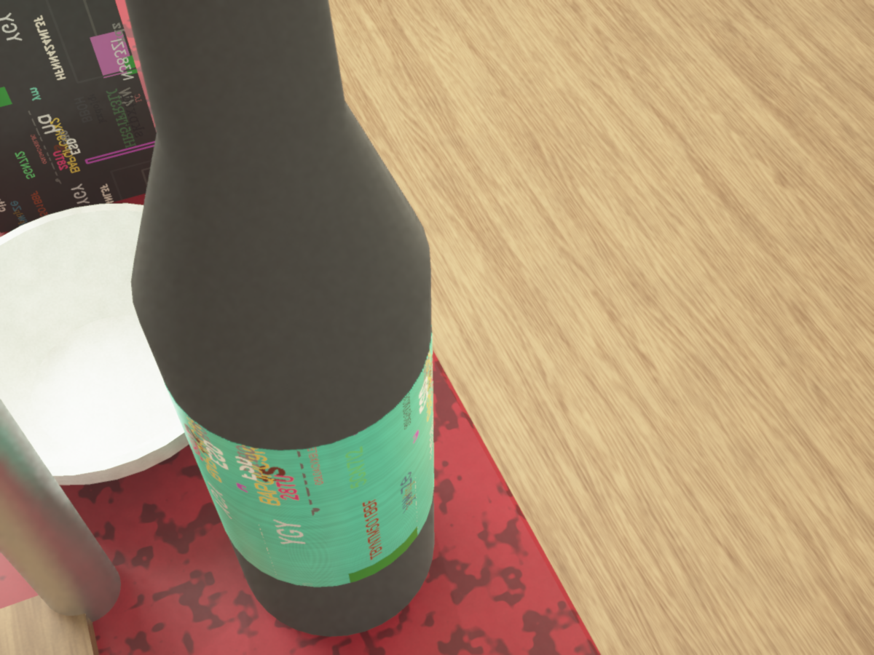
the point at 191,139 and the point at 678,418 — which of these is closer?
the point at 191,139

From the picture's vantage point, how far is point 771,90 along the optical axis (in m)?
1.801

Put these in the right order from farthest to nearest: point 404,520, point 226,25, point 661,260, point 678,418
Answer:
1. point 661,260
2. point 678,418
3. point 404,520
4. point 226,25

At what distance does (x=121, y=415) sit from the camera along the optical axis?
341mm

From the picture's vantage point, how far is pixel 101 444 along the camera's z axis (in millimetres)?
334

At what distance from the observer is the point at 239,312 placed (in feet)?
0.587

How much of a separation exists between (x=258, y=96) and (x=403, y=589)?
0.182m

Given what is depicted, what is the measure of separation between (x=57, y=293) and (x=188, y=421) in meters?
0.168

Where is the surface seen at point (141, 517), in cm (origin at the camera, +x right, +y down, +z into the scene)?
(-9.3, 6.0, 32.4)

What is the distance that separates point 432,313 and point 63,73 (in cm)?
118.6

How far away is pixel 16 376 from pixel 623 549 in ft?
3.508

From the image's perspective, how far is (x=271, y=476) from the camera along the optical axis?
21.8 centimetres

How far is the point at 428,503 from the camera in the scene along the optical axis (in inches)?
10.88

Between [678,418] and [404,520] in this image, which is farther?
[678,418]

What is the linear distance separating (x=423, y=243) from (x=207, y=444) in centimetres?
6.3

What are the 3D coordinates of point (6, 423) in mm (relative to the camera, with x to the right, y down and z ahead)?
(-96, 21, 229)

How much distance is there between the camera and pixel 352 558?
257 millimetres

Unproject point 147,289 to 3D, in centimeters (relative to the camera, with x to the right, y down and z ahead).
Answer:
(-5.4, -0.7, 19.0)

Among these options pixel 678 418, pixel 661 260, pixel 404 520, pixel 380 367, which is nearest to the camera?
pixel 380 367

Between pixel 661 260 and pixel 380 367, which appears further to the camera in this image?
pixel 661 260

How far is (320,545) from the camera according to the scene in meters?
0.247

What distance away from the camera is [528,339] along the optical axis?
1497 millimetres

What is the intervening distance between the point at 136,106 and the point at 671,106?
1532 millimetres
